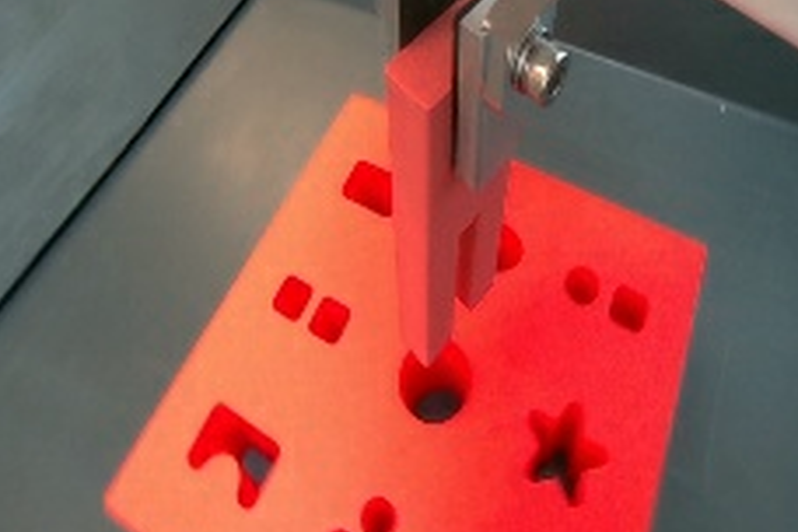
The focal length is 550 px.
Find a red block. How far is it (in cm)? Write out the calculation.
Position in the image: (358, 505)
Edges: (204, 333), (648, 523)
Span in the image = √((648 - 204)² + (523 - 333)²) = 483 px
Real span ≈ 22.9 cm
Distance from the camera = focal length × real span / span in the image = 550 × 22.9 / 483 = 26.1 cm
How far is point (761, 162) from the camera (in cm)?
38.1
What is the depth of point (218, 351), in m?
0.287
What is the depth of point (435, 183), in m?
0.143
